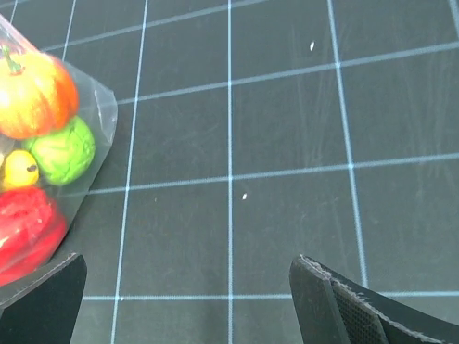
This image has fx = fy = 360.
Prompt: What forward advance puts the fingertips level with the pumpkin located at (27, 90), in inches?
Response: Roughly 7.1 inches.

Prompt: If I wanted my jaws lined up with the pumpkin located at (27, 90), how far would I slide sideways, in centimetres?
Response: Left 12.9 centimetres.

